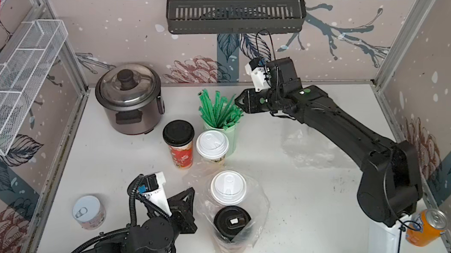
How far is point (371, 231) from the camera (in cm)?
60.0
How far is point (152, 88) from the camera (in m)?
0.984
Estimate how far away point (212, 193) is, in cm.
76.6
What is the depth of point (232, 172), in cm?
80.1
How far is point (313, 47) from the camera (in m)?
1.166
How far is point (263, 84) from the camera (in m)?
0.833
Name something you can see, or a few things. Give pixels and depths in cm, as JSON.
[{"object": "back cup white lid", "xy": [227, 187], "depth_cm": 75.9}, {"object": "clear plastic carrier bag", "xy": [234, 204], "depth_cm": 74.6}, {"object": "silver rice cooker", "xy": [131, 101], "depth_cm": 93.4}, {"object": "yellow cup white lid", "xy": [212, 147], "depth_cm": 83.6}]
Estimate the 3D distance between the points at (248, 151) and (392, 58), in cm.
65.1
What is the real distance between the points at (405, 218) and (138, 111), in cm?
74.4
